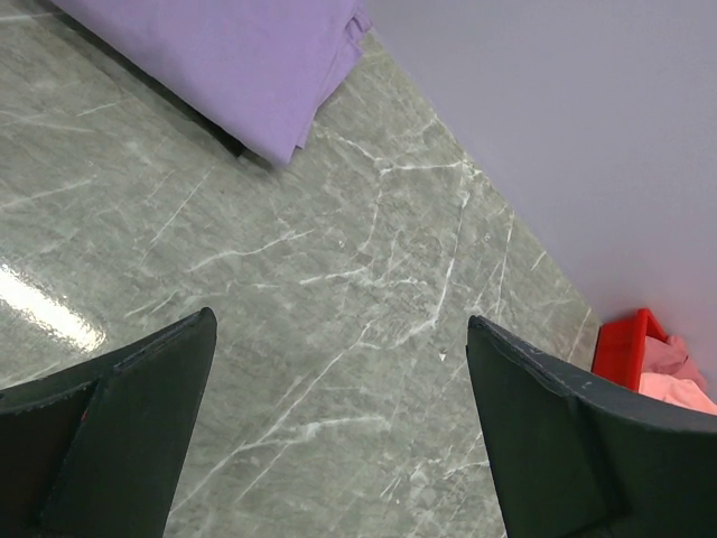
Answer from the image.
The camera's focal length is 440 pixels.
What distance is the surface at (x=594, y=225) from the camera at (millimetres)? 633
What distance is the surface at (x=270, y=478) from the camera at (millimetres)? 349
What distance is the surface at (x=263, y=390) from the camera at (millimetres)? 362
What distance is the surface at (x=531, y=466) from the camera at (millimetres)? 94
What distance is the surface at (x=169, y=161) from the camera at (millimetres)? 356
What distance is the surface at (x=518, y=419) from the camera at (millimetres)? 102
